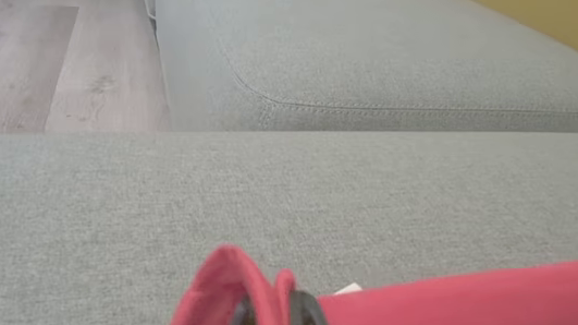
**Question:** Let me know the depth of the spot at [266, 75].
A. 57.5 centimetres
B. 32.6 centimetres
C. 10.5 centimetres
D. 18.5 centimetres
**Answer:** A

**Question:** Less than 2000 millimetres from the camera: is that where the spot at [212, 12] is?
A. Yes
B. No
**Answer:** A

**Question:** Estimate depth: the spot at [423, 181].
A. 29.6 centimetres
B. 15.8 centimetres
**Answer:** A

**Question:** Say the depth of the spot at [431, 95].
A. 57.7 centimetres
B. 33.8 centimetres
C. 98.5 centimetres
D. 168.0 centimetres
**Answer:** A

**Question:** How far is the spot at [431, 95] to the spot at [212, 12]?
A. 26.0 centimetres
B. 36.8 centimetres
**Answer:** B

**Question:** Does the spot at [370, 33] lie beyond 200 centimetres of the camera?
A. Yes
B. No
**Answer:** B

